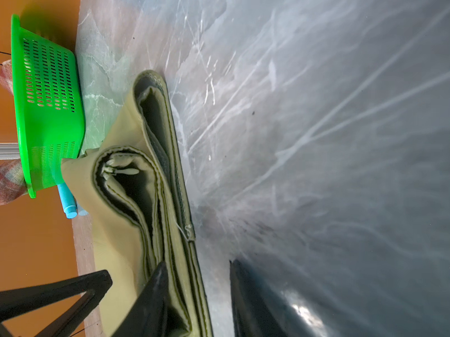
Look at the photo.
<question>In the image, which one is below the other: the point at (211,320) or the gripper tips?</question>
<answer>the point at (211,320)</answer>
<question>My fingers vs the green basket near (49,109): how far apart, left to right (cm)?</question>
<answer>left: 25.5</answer>
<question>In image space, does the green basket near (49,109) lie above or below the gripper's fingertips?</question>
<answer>above</answer>
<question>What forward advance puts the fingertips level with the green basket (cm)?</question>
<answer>27.2</answer>
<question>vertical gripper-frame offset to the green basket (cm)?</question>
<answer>up: 1.8</answer>
